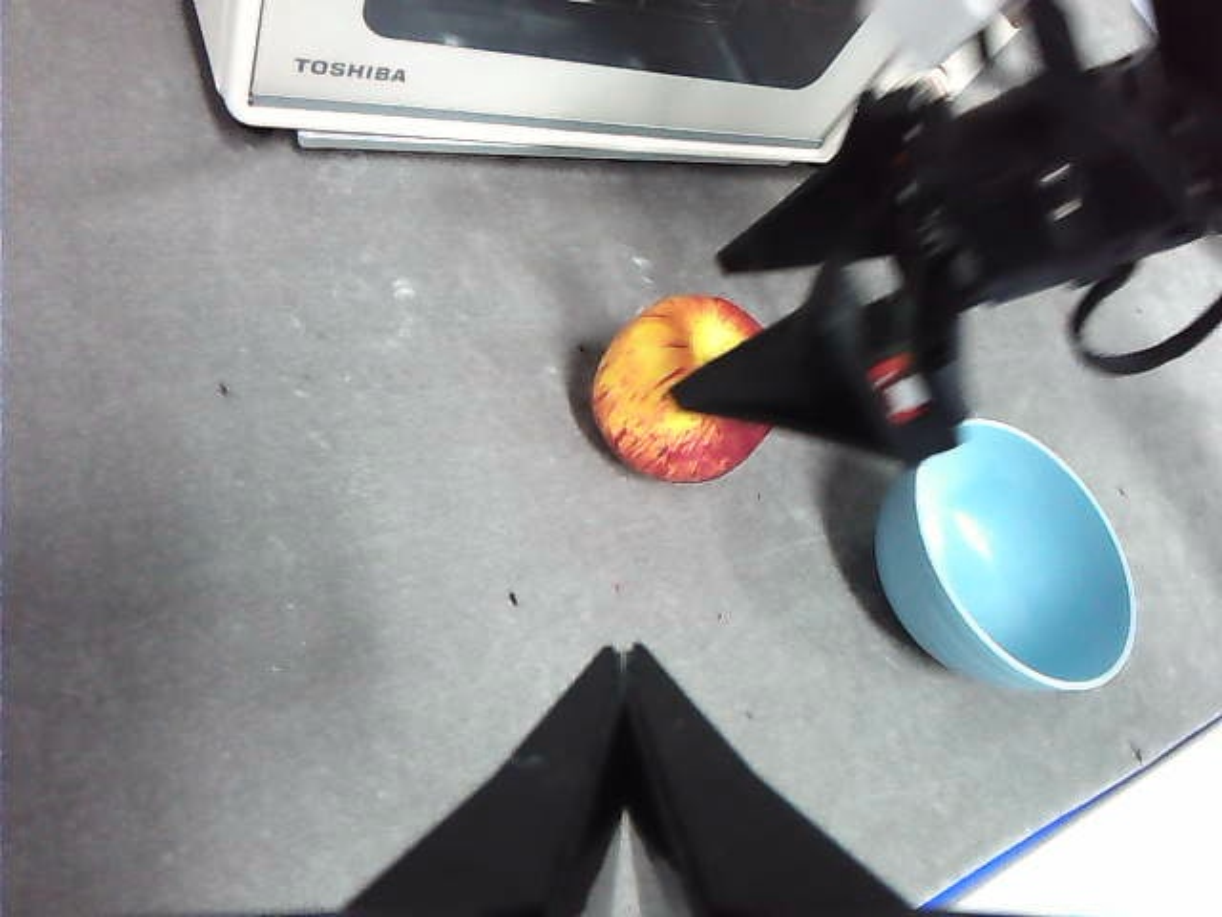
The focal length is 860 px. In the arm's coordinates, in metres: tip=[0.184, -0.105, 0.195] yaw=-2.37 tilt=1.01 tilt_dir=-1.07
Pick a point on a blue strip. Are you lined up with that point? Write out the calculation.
Blue strip: pixel (1018, 847)
Spot straight below the gripper: (388, 874)
Error right in the image ≈ 0.264 m
Error up in the image ≈ 0.028 m
Image right, in the arm's axes = (cos(yaw), sin(yaw)) = (cos(-2.37), sin(-2.37)) = (-0.717, -0.697)
Image up, in the arm's axes = (-sin(yaw), cos(yaw)) = (0.697, -0.717)
Move = error right × image right + error up × image up = 0.264 × (-0.717, -0.697) + 0.028 × (0.697, -0.717) = (-0.170, -0.204) m
Target = tip + move = (0.184, -0.105) + (-0.170, -0.204) = (0.014, -0.309) m
Length of the move = √((-0.170)² + (-0.204)²) = 0.266 m
Lined up (within 0.02 m)? 0.266 ≥ 0.02, so no
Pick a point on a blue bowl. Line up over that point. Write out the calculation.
Blue bowl: pixel (1007, 554)
Spot straight below the gripper: (388, 874)
Error right in the image ≈ 0.275 m
Error up in the image ≈ 0.158 m
Image right, in the arm's axes = (cos(yaw), sin(yaw)) = (cos(-2.37), sin(-2.37)) = (-0.717, -0.697)
Image up, in the arm's axes = (-sin(yaw), cos(yaw)) = (0.697, -0.717)
Move = error right × image right + error up × image up = 0.275 × (-0.717, -0.697) + 0.158 × (0.697, -0.717) = (-0.087, -0.305) m
Target = tip + move = (0.184, -0.105) + (-0.087, -0.305) = (0.097, -0.410) m
Length of the move = √((-0.087)² + (-0.305)²) = 0.317 m
Lined up before the move (within 0.02 m)? 0.317 ≥ 0.02, so no
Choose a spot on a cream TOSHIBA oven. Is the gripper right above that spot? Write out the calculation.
Cream TOSHIBA oven: pixel (556, 79)
Spot straight below the gripper: (388, 874)
Error right in the image ≈ 0.010 m
Error up in the image ≈ 0.296 m
Image right, in the arm's axes = (cos(yaw), sin(yaw)) = (cos(-2.37), sin(-2.37)) = (-0.717, -0.697)
Image up, in the arm's axes = (-sin(yaw), cos(yaw)) = (0.697, -0.717)
Move = error right × image right + error up × image up = 0.010 × (-0.717, -0.697) + 0.296 × (0.697, -0.717) = (0.199, -0.219) m
Target = tip + move = (0.184, -0.105) + (0.199, -0.219) = (0.383, -0.324) m
Length of the move = √(0.199² + (-0.219)²) = 0.296 m
Lined up (within 0.02 m)? 0.296 ≥ 0.02, so no
